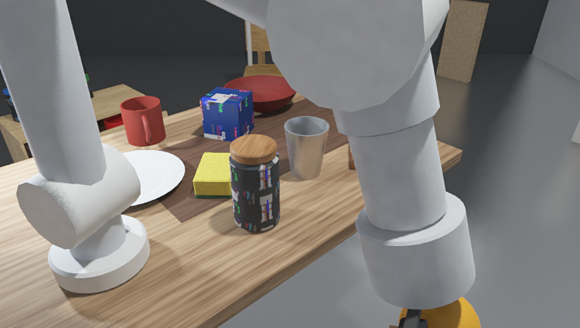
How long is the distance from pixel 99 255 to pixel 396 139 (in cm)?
42.0

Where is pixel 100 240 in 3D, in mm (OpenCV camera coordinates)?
(-236, 95, 502)

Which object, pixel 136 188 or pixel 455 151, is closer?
pixel 136 188

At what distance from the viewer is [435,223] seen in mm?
289

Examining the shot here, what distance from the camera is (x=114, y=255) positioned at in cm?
51.8

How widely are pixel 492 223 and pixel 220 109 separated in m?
1.65

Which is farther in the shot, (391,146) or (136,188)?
(136,188)

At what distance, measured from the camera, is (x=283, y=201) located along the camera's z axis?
2.211ft

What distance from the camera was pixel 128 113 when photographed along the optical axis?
2.615 ft

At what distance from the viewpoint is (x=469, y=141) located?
8.809ft

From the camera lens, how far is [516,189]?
2.21 metres

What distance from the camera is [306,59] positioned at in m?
0.24

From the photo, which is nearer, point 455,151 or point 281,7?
point 281,7

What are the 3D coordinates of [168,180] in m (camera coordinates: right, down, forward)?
(-0.214, 0.028, 0.710)

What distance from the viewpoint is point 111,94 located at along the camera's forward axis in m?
1.91

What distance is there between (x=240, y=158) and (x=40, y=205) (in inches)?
9.40

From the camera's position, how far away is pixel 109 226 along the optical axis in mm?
505

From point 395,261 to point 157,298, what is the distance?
1.109 ft

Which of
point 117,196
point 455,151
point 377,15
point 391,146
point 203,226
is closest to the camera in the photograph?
point 377,15

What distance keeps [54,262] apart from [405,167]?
0.46 metres

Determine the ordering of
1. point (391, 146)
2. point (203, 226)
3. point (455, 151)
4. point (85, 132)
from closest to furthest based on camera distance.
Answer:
point (391, 146) → point (85, 132) → point (203, 226) → point (455, 151)

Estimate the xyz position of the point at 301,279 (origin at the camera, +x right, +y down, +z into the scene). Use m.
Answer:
(0.046, 0.476, 1.656)

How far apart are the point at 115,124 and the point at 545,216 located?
209.7 cm
